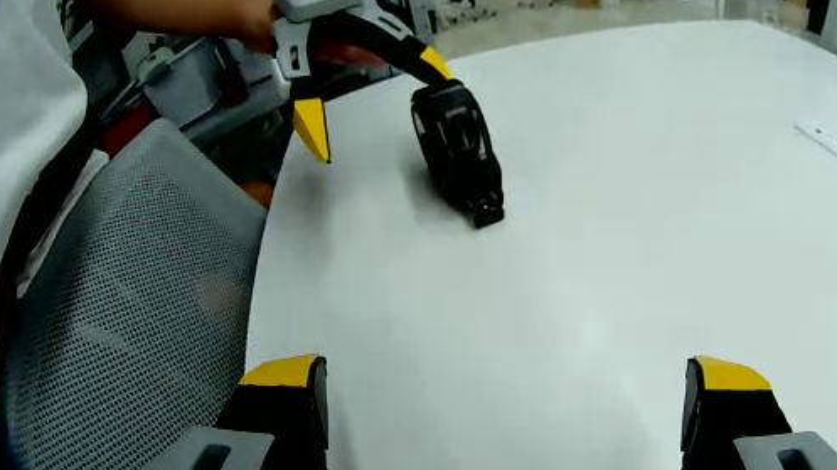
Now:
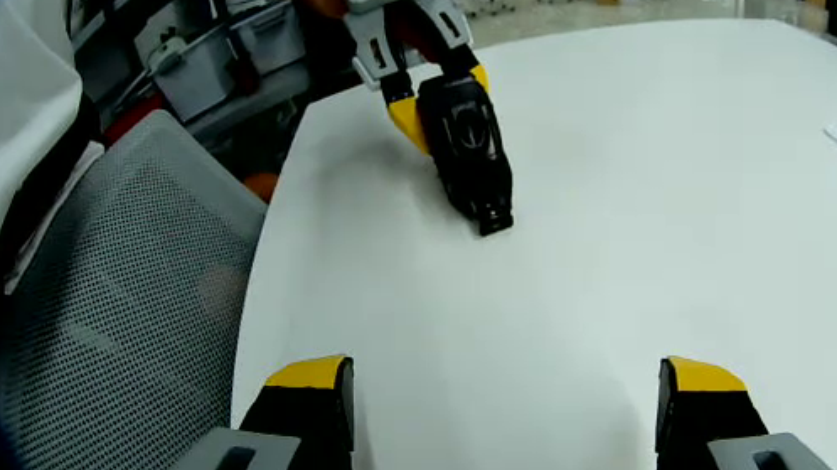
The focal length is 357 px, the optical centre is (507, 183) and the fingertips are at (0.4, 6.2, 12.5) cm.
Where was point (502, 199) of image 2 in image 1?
[495, 195]
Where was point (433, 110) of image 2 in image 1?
[428, 115]
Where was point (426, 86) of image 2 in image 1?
[420, 94]
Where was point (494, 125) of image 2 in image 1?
[483, 127]
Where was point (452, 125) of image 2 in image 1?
[446, 128]
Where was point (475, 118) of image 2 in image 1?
[467, 122]
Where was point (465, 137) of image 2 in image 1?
[459, 139]
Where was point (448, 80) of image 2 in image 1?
[439, 88]
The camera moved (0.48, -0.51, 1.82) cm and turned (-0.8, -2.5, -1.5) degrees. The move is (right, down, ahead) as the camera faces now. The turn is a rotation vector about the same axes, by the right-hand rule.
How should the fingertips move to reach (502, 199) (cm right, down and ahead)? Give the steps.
Same point in image 1: (495, 195)
Lens distortion: small
Without the rotation = (495, 195) rotated by (0.8, 2.5, 1.5) degrees = (510, 190)
Disparity in y = 190 - 199 = -9 px, too small to triangulate
Depth by eye ~ 23.4 cm
Right of the camera = (x - centre x) * depth / focal length = (502 - 507) * 23.4 / 357 = -0.3 cm
Down from the camera = (y - centre y) * depth / focal length = (199 - 183) * 23.4 / 357 = 1.0 cm
From the fingertips = (right, down, depth) - fingertips = (-0.3, 1.0, 23.4) - (0.4, 6.2, 12.5) = (-0.7, -5.2, 10.9) cm
Between the fingers? no
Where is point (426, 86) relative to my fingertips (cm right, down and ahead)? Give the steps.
Same point in image 1: (420, 94)
Lens distortion: small
Without the rotation = (420, 94) rotated by (0.8, 2.5, 1.5) degrees = (438, 88)
Disparity in x = 438 - 426 = 12 px
Pixels from centre = 438 - 507 = -69 px
Depth = (focal length * move right - pixels from centre * move ahead) / disparity = (357 * 0.48 - (-69) * 1.82) / 12 = (171.36 - (-125.58)) / 12 = 296.94 / 12 = 24.7 cm
Right of the camera ~ -5.9 cm
Down from the camera ~ -7.1 cm
From the fingertips = (right, down, depth) - fingertips = (-5.9, -7.1, 24.7) - (0.4, 6.2, 12.5) = (-6.3, -13.3, 12.2) cm
Between the fingers? no
